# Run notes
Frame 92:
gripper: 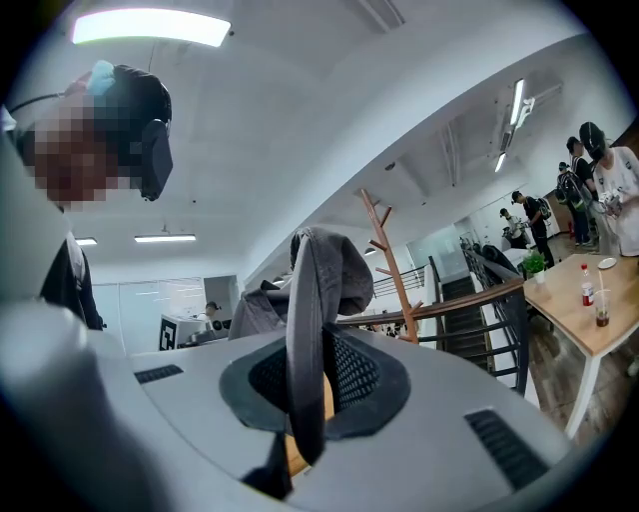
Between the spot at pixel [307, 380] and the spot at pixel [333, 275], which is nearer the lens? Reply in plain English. The spot at pixel [307, 380] is closer to the camera.
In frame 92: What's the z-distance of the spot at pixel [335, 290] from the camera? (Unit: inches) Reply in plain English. Somewhere near 4.4 inches.
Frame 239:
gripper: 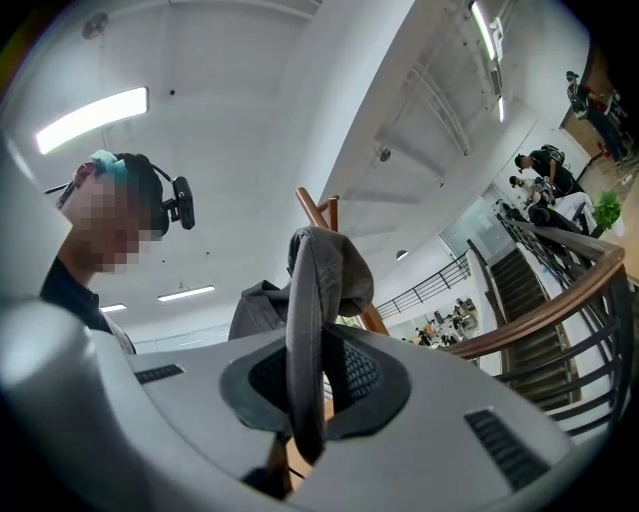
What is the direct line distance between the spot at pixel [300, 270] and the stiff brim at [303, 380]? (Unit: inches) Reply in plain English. They're about 2.6 inches apart.
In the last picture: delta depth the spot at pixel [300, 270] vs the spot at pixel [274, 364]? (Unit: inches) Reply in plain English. Just about 1.6 inches.
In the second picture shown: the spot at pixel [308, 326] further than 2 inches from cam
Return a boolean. True
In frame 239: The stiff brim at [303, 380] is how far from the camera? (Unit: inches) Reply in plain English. It's roughly 2.6 inches from the lens.
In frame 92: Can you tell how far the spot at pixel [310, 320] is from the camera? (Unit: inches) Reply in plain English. Looks like 3.8 inches.
